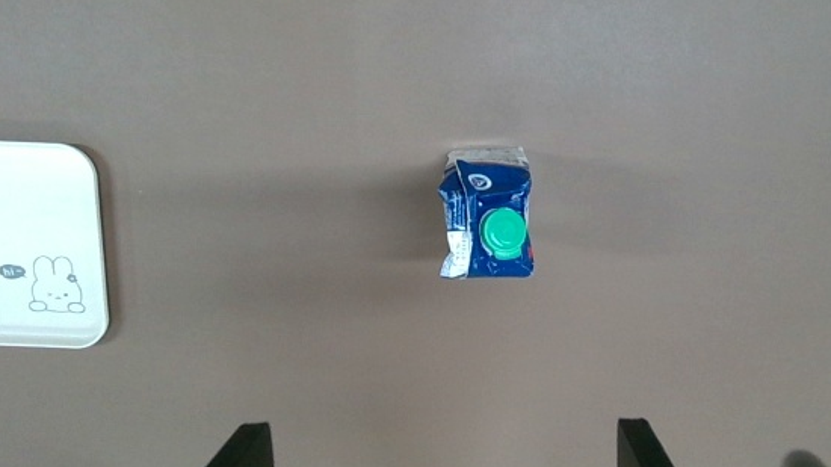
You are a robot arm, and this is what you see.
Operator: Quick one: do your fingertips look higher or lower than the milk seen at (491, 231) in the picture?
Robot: lower
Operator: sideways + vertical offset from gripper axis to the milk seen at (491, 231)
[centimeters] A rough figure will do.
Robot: right by 2 centimetres, then up by 2 centimetres
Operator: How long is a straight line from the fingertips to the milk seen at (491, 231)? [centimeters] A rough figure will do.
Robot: 24 centimetres
